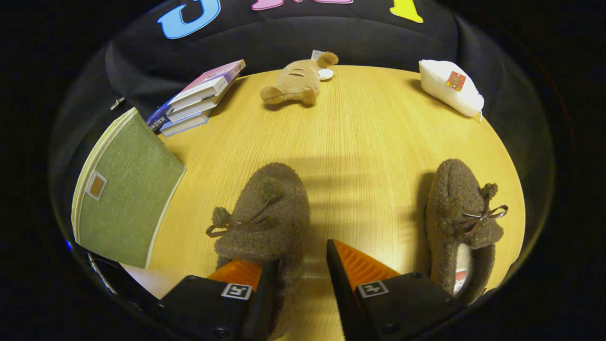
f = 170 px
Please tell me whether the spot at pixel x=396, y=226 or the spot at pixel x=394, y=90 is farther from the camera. the spot at pixel x=394, y=90
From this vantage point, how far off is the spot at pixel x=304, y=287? 140 mm
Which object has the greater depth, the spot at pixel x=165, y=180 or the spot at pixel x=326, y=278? the spot at pixel x=165, y=180
